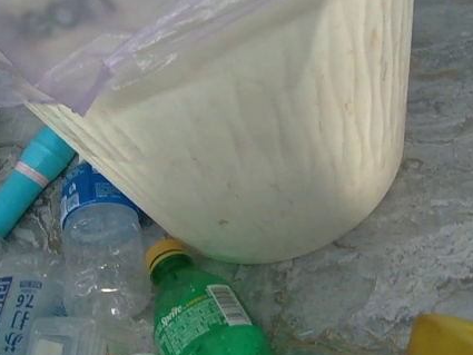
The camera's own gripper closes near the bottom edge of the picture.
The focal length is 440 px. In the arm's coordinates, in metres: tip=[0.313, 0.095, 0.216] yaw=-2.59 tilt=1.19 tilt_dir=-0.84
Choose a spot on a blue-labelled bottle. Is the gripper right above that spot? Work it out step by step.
Blue-labelled bottle: at (96, 230)
Going straight down, the gripper lands: below the picture
Gap right in the picture ≈ -0.135 m
Gap up in the picture ≈ 0.144 m
Picture right, in the arm's axes = (cos(yaw), sin(yaw)) = (cos(-2.59), sin(-2.59)) = (-0.852, -0.524)
Picture up, in the arm's axes = (-sin(yaw), cos(yaw)) = (0.524, -0.852)
Move = gap right × picture right + gap up × picture up = -0.135 × (-0.852, -0.524) + 0.144 × (0.524, -0.852) = (0.190, -0.052) m
Target = tip + move = (0.313, 0.095) + (0.190, -0.052) = (0.503, 0.043) m
Distance to move = √(0.190² + (-0.052)²) = 0.197 m
Lined up (within 0.02 m)? 0.197 ≥ 0.02, so no
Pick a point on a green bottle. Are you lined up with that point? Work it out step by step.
Green bottle: at (224, 353)
Going straight down, the gripper lands: below the picture
Gap right in the picture ≈ -0.043 m
Gap up in the picture ≈ 0.045 m
Picture right, in the arm's axes = (cos(yaw), sin(yaw)) = (cos(-2.59), sin(-2.59)) = (-0.852, -0.524)
Picture up, in the arm's axes = (-sin(yaw), cos(yaw)) = (0.524, -0.852)
Move = gap right × picture right + gap up × picture up = -0.043 × (-0.852, -0.524) + 0.045 × (0.524, -0.852) = (0.060, -0.016) m
Target = tip + move = (0.313, 0.095) + (0.060, -0.016) = (0.373, 0.079) m
Distance to move = √(0.060² + (-0.016)²) = 0.062 m
Lined up (within 0.02 m)? 0.062 ≥ 0.02, so no
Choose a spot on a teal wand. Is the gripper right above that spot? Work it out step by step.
Teal wand: at (23, 186)
Going straight down, the gripper lands: below the picture
Gap right in the picture ≈ -0.249 m
Gap up in the picture ≈ 0.240 m
Picture right, in the arm's axes = (cos(yaw), sin(yaw)) = (cos(-2.59), sin(-2.59)) = (-0.852, -0.524)
Picture up, in the arm's axes = (-sin(yaw), cos(yaw)) = (0.524, -0.852)
Move = gap right × picture right + gap up × picture up = -0.249 × (-0.852, -0.524) + 0.240 × (0.524, -0.852) = (0.338, -0.074) m
Target = tip + move = (0.313, 0.095) + (0.338, -0.074) = (0.651, 0.021) m
Distance to move = √(0.338² + (-0.074)²) = 0.346 m
Lined up (within 0.02 m)? 0.346 ≥ 0.02, so no
